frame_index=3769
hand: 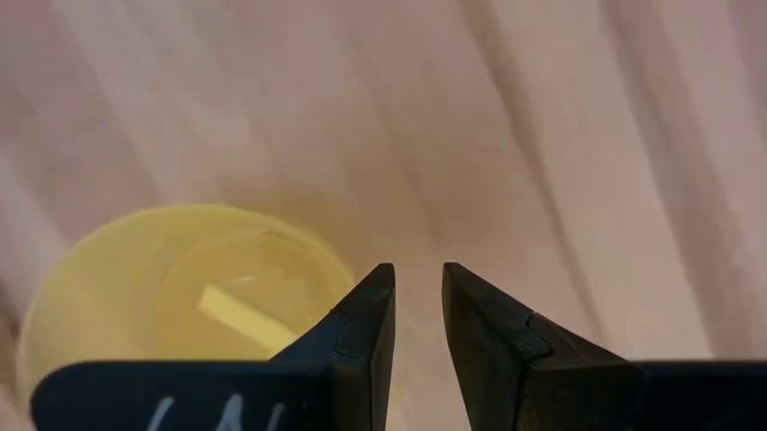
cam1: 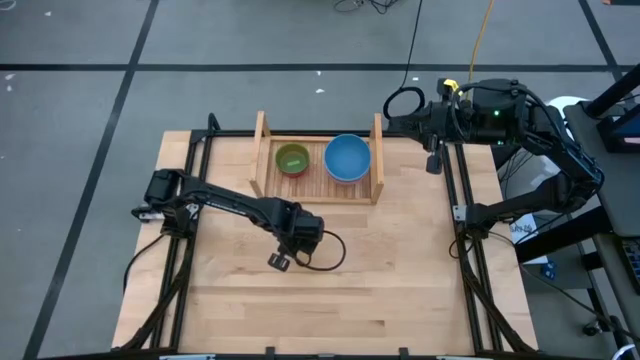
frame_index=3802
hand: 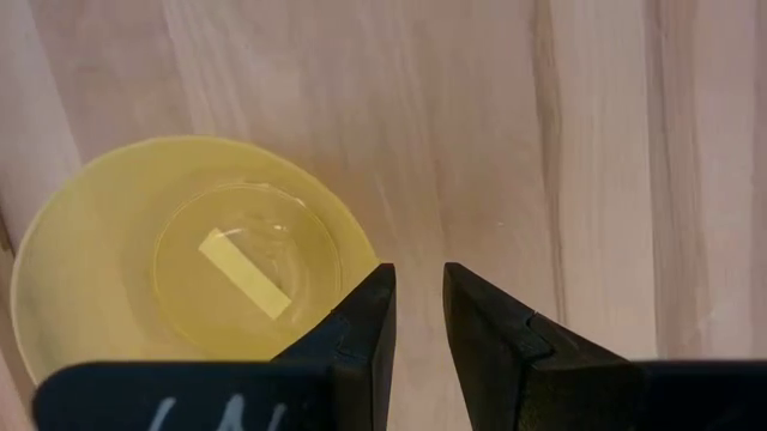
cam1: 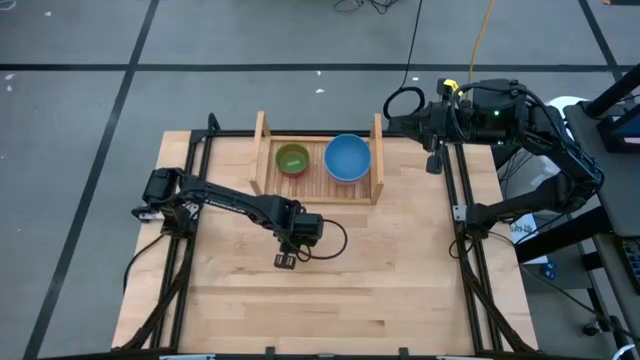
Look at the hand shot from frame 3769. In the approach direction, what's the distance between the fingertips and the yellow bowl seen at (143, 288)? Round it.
approximately 0.04 metres
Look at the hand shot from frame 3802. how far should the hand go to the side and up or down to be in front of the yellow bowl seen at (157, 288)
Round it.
left: 0.11 metres / down: 0.03 metres
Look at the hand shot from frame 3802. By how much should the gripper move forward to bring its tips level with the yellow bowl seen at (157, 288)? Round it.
approximately 0.05 metres
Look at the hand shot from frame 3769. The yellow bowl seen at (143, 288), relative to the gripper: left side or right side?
left
